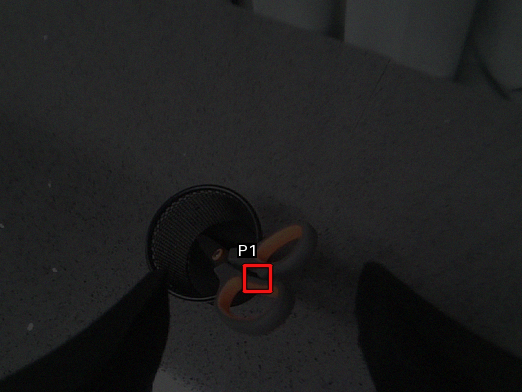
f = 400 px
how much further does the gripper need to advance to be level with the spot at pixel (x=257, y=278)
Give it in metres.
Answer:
0.117 metres
